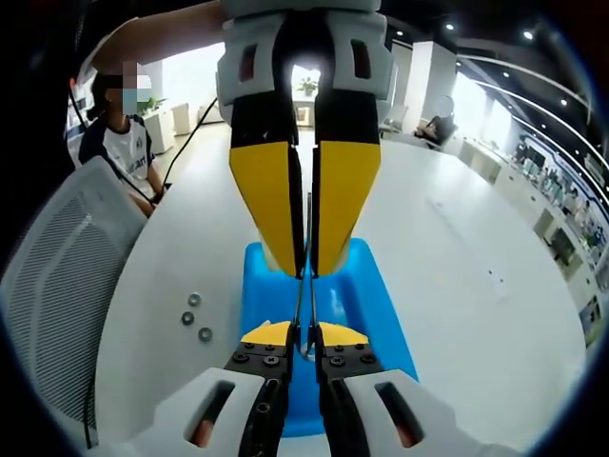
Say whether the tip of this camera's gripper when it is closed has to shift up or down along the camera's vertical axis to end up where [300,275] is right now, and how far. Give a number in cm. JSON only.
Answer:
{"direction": "up", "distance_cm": 4.6}

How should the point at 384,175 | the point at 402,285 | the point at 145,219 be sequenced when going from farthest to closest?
the point at 384,175 > the point at 145,219 > the point at 402,285

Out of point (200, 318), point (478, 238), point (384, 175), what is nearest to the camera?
point (200, 318)

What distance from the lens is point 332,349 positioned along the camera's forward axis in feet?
0.253

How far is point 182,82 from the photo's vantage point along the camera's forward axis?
2.584m

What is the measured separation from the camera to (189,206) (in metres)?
0.310

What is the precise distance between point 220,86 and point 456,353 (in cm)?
30.1

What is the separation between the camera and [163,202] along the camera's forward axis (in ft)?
1.033

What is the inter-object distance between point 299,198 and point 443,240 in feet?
1.098

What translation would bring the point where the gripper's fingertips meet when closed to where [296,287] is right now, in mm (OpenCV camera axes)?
(-16, -3, 88)

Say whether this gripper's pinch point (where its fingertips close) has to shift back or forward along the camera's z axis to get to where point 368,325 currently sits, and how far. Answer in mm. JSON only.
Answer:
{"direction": "forward", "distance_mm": 49}

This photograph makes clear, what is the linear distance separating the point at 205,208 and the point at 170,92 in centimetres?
442.9

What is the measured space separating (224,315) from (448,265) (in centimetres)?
31.5

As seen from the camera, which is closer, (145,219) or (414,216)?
(145,219)

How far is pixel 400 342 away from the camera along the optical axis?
0.127m

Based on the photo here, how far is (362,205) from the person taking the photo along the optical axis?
63mm

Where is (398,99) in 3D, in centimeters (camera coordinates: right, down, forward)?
(174.4, -255.4, 294.1)

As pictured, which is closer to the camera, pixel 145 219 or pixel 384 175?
pixel 145 219

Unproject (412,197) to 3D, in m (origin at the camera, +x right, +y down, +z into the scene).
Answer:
(0.231, -0.078, 0.394)

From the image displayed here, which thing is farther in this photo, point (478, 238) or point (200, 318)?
point (478, 238)

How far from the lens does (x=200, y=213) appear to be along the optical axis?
0.978 feet

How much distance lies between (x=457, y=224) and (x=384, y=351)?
1.115 ft

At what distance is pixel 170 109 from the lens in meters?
2.534

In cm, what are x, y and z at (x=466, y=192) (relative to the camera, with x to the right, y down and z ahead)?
(50.3, -12.7, 47.9)

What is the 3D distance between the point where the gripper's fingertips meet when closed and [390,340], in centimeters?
7.1

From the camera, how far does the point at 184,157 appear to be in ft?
7.345

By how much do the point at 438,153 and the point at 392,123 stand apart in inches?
102.14
